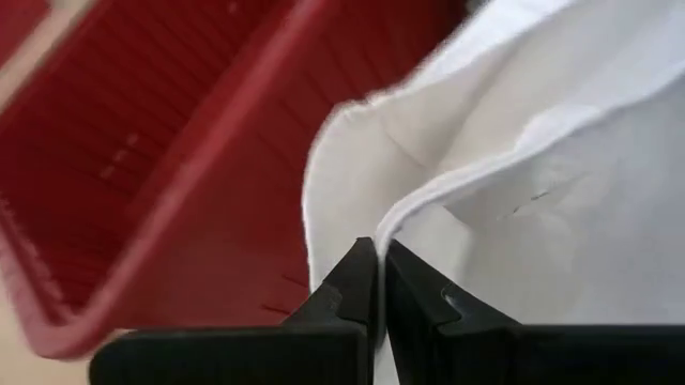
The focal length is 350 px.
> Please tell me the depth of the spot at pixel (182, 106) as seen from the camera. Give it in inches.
About 22.6 in
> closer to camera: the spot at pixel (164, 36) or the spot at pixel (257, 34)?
The spot at pixel (164, 36)
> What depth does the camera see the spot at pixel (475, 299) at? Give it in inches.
About 2.6 in
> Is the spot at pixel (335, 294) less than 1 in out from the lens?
Nope
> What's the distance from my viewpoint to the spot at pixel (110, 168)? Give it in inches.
About 20.9 in
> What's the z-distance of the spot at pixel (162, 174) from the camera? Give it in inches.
About 21.6 in
